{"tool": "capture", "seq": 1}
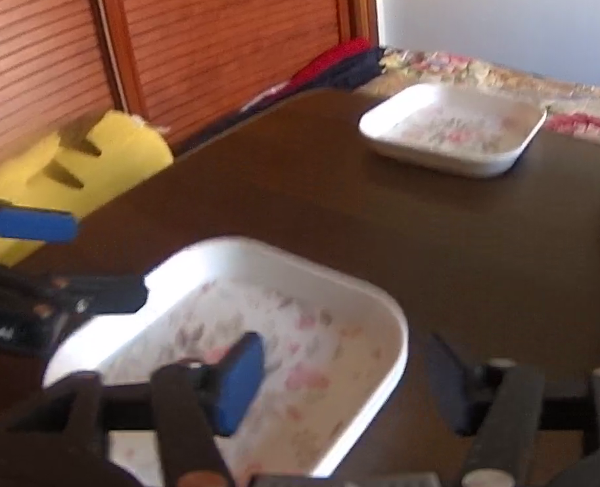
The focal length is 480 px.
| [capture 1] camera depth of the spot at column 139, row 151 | 72.3 centimetres. |
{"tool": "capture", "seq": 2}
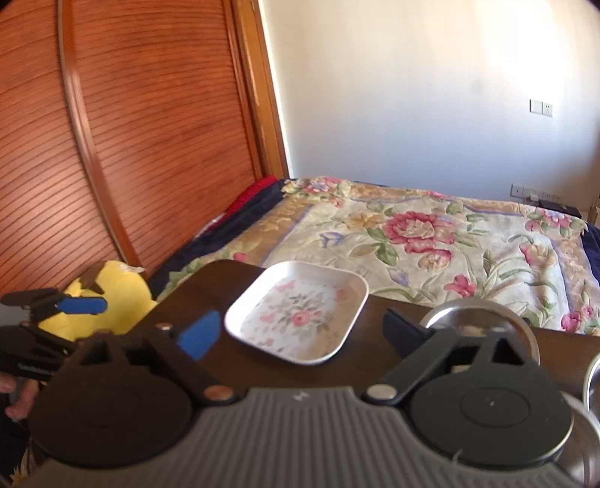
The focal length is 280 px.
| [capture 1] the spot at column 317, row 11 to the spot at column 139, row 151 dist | 71.4 centimetres. |
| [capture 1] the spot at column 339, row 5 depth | 122.7 centimetres. |
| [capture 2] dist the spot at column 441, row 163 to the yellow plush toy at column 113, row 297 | 188.6 centimetres. |
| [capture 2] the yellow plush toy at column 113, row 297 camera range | 56.1 centimetres. |
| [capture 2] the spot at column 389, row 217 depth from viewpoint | 101.9 centimetres. |
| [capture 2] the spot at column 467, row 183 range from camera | 160.7 centimetres. |
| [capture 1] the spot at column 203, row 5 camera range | 91.7 centimetres. |
